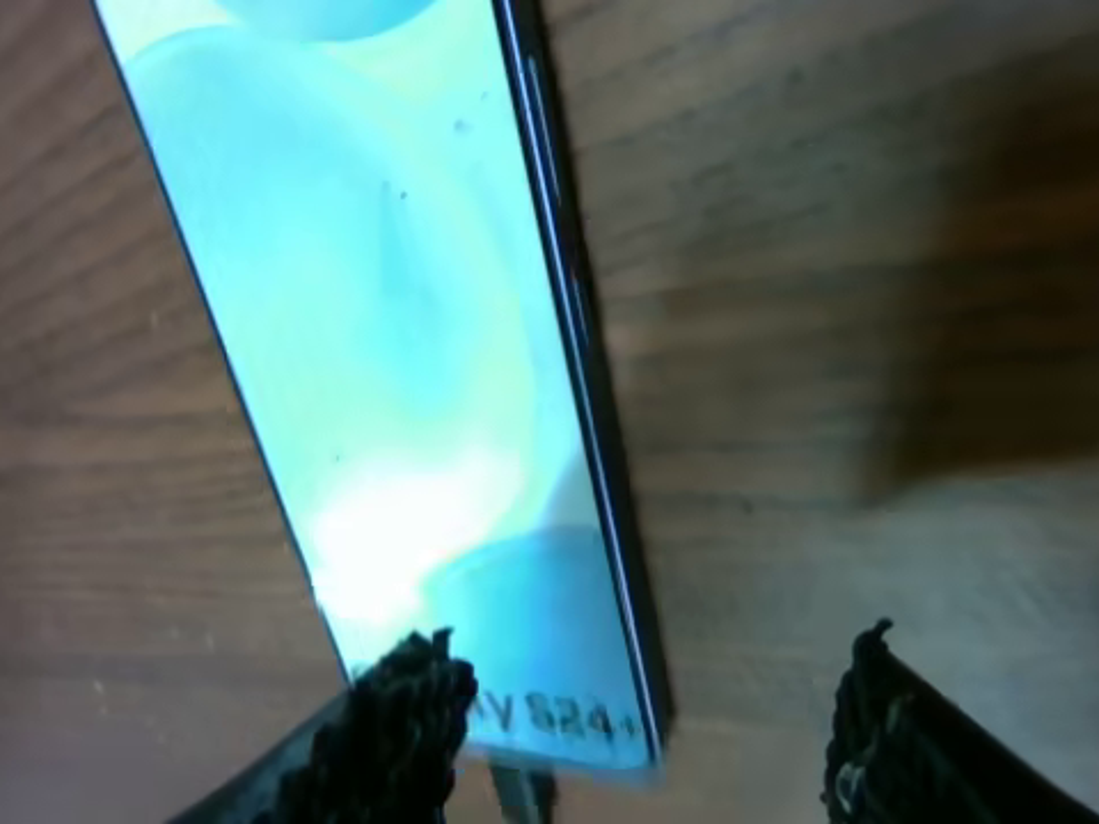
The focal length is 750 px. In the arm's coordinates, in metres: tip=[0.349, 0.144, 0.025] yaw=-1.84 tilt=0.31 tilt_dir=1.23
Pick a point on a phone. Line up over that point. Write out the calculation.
Phone: at (349, 122)
Going straight down, the gripper lands at: (725, 535)
Error right in the picture ≈ -0.059 m
Error up in the picture ≈ 0.065 m
Picture right, in the arm's axes = (cos(yaw), sin(yaw)) = (cos(-1.84), sin(-1.84)) = (-0.266, -0.964)
Picture up, in the arm's axes = (-sin(yaw), cos(yaw)) = (0.964, -0.266)
Move = error right * picture right + error up * picture up = -0.059 * (-0.266, -0.964) + 0.065 * (0.964, -0.266) = (0.078, 0.040) m
Goal = tip + move = (0.349, 0.144) + (0.078, 0.040) = (0.427, 0.184) m
Distance to move = sqrt(0.078^2 + 0.040^2) = 0.088 m
Lined up already (within 0.02 m)? 0.088 >= 0.02, so no
